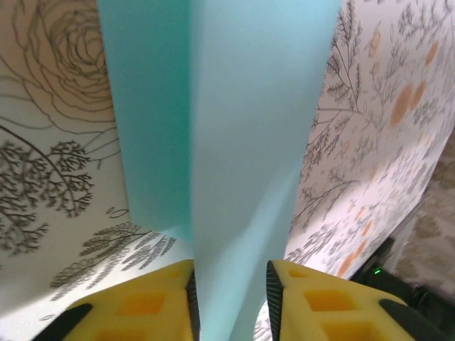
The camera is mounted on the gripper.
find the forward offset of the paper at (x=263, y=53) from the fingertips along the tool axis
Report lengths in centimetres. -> 3
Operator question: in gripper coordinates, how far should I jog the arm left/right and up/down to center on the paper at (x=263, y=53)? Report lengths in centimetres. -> 1 right; 7 up
